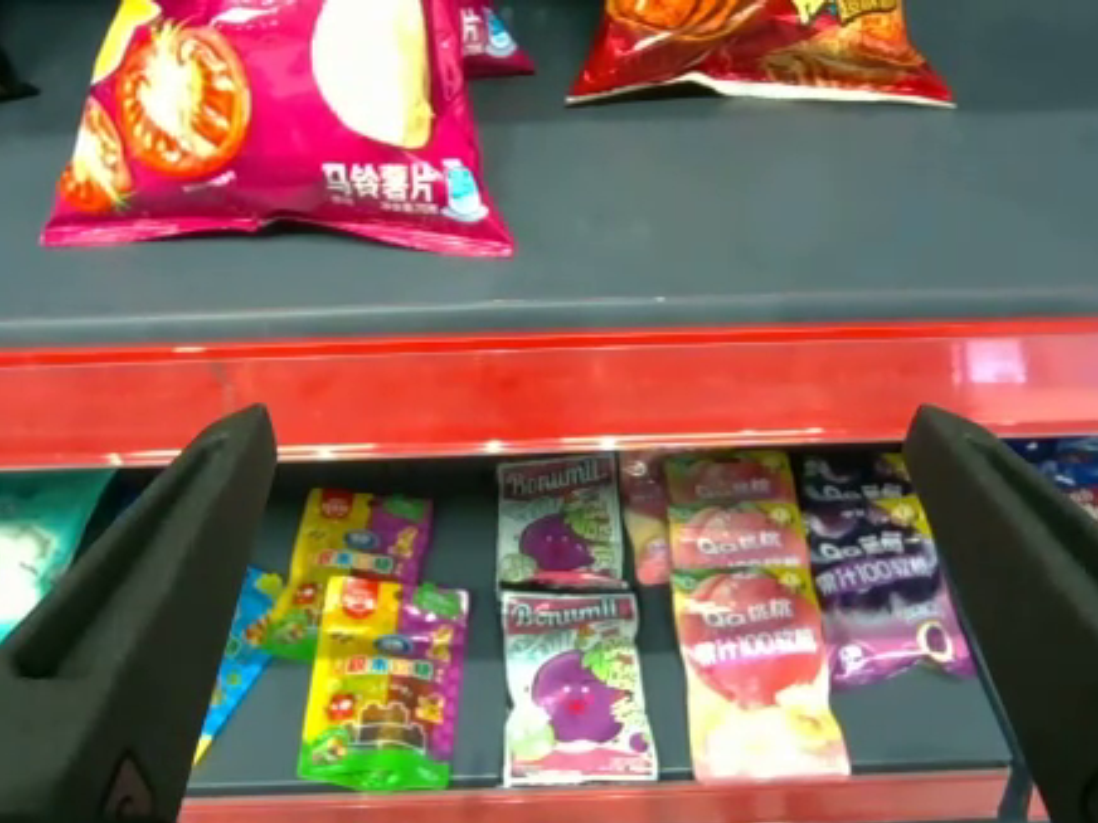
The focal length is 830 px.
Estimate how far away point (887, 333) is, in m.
0.27
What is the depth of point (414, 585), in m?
0.69
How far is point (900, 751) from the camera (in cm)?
59.7
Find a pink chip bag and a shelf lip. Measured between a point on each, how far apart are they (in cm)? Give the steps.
Pink chip bag: pixel (278, 111), depth ≈ 26.1 cm
Shelf lip: pixel (464, 393), depth ≈ 26.5 cm
Difference across the image ≈ 10.7 cm
Depth difference = 26.5 - 26.1 = 0.4 cm
Straight-line distance = √(difference across the image² + depth difference²) = √(10.7² + 0.4²) = 10.7 cm
